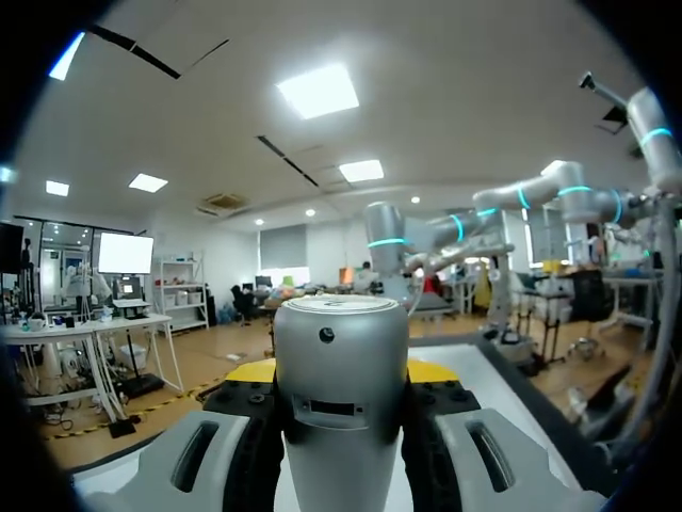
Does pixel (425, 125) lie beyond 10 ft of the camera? no
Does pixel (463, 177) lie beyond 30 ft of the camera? no
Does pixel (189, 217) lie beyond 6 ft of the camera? yes
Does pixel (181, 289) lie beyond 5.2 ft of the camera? yes
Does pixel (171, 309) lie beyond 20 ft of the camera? no
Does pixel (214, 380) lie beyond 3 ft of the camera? yes
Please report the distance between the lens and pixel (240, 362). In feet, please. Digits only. 8.1
